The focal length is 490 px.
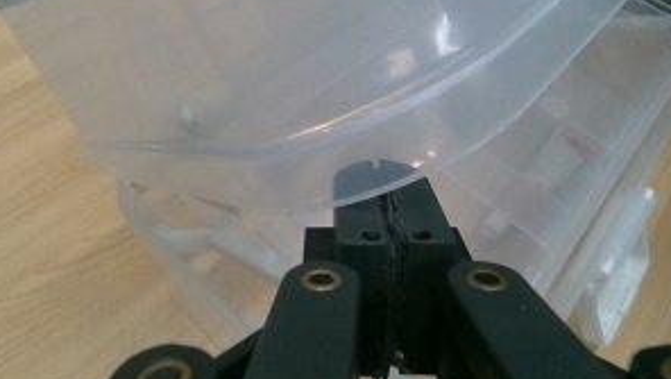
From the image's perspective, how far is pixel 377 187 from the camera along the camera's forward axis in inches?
3.86

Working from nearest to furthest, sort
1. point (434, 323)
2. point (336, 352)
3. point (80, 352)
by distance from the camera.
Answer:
point (336, 352)
point (434, 323)
point (80, 352)

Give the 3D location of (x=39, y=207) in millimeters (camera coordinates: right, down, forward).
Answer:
(-186, 11, 304)

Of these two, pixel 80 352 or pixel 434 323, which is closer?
pixel 434 323

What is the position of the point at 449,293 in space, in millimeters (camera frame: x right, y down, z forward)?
(16, 15, 72)

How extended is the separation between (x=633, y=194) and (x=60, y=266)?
0.314 metres

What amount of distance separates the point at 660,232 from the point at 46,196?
422 mm

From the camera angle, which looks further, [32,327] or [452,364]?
[32,327]

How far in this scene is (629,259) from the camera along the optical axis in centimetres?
27.1

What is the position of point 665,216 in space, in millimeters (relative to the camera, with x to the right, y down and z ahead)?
(242, 20, 366)

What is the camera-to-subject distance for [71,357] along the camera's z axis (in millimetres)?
260

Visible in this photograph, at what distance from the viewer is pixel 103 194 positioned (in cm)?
31.5

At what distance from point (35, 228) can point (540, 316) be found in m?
0.313

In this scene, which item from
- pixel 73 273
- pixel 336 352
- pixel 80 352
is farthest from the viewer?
pixel 73 273

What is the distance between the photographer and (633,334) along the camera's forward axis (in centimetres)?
31.1

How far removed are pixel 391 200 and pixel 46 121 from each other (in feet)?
1.078

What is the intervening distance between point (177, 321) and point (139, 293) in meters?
0.029

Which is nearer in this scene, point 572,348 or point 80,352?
point 572,348

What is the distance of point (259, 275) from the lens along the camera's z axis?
0.300 m

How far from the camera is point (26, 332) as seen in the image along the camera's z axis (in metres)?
0.264

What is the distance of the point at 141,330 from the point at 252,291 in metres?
0.065

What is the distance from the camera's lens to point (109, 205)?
1.024ft

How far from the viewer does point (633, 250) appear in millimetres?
274
